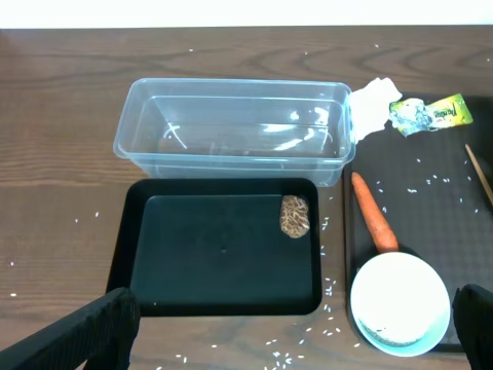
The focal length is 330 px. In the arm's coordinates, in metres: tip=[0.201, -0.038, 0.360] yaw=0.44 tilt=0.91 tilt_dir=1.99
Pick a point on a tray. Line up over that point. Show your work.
Tray: pixel (209, 261)
Going straight down, the gripper lands at: (287, 336)
Offset right in the picture: about -0.111 m
Offset up in the picture: about 0.095 m
Picture right, in the arm's axes = (cos(yaw), sin(yaw)) = (cos(0.44), sin(0.44)) = (0.905, 0.426)
Picture up, in the arm's axes = (-sin(yaw), cos(yaw)) = (-0.426, 0.905)
Move = offset right * picture right + offset up * picture up = -0.111 * (0.905, 0.426) + 0.095 * (-0.426, 0.905) = (-0.141, 0.039) m
New position = tip + move = (0.201, -0.038) + (-0.141, 0.039) = (0.060, 0.001) m
Length of the move = sqrt((-0.141)^2 + 0.039^2) = 0.146 m
Lined up to begin with (within 0.02 m)? 0.146 >= 0.02, so no
